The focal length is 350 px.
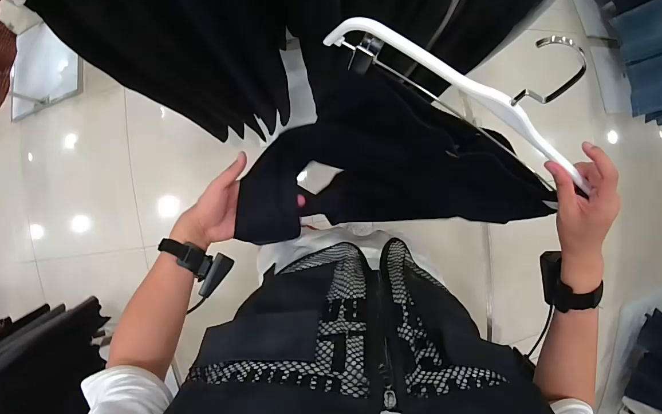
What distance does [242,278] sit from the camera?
2.519ft

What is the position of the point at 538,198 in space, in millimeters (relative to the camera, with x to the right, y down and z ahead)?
(268, -10, 396)

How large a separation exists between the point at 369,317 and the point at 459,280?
1.42 m

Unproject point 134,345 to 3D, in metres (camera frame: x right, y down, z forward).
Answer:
(-0.233, 0.168, 0.352)

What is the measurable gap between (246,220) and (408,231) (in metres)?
1.16

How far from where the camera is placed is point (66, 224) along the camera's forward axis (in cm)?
150.8

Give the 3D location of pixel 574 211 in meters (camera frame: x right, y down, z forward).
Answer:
(0.257, 0.006, 0.305)

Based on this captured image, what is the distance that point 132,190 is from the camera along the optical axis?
1440mm

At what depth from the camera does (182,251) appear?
1.469 ft

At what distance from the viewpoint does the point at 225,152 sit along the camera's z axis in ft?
4.74

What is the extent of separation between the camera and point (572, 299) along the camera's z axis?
0.33 m

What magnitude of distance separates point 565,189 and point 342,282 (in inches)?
10.53

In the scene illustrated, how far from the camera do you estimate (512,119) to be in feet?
0.97

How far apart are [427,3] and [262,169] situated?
1.164 ft

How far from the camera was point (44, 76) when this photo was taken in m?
1.33

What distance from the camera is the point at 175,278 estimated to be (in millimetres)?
429
